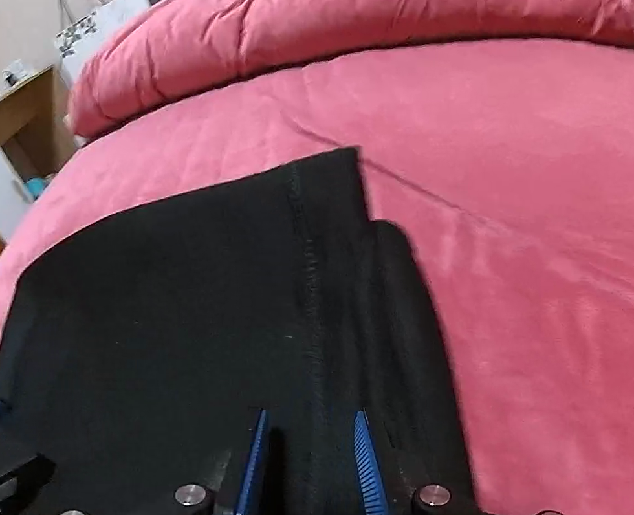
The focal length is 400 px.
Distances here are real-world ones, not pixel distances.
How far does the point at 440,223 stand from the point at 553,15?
572mm

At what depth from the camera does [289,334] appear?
0.514ft

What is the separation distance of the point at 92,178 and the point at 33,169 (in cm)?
207.2

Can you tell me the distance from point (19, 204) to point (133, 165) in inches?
54.94

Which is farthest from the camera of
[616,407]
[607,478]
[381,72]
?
[381,72]

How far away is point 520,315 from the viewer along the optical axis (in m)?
0.185

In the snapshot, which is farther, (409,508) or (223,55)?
(223,55)

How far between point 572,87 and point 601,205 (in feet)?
0.808

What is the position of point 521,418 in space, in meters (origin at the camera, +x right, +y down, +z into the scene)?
(0.091, 0.068, 0.149)

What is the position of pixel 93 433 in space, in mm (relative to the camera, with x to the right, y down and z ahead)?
(-106, 79, 152)

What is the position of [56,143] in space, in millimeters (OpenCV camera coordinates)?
(-1532, -737, 1947)

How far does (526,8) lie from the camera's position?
1.650 ft

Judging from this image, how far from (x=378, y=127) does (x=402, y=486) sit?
339 millimetres

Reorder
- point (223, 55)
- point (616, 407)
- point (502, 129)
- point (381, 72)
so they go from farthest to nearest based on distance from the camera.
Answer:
point (223, 55) > point (381, 72) > point (502, 129) > point (616, 407)

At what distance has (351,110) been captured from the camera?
41.2 cm

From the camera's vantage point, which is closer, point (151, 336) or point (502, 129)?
point (151, 336)

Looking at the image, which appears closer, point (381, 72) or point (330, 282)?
point (330, 282)

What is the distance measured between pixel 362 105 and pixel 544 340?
326 millimetres

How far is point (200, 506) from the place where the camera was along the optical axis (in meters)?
0.065

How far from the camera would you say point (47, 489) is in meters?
0.133

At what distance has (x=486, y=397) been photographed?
0.161 metres

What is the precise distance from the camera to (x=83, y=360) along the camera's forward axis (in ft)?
0.591

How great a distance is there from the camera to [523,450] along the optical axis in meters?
0.138
